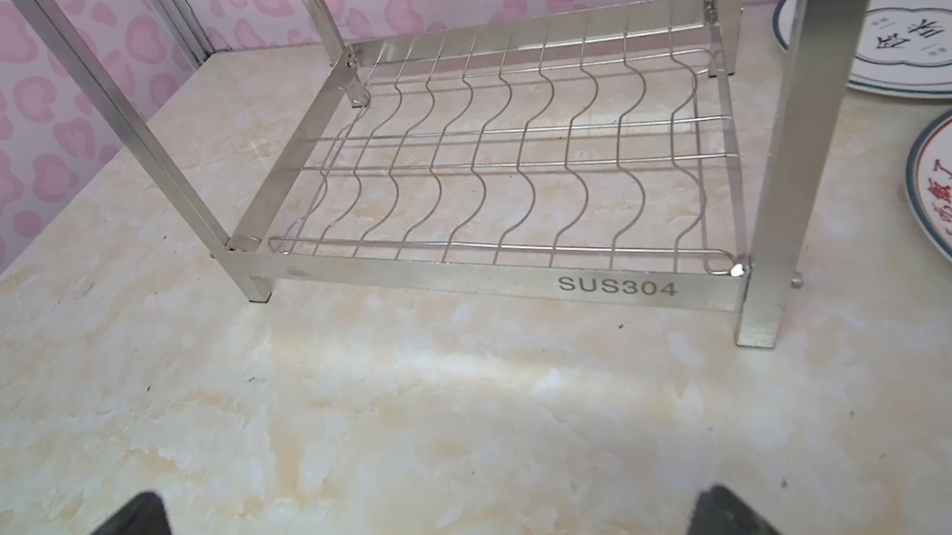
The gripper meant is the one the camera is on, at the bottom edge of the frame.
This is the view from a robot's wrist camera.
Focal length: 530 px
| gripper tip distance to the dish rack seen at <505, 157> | 41.9 centimeters. |
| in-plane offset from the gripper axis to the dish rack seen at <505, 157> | Right 8.0 centimeters, then down 8.5 centimeters. |
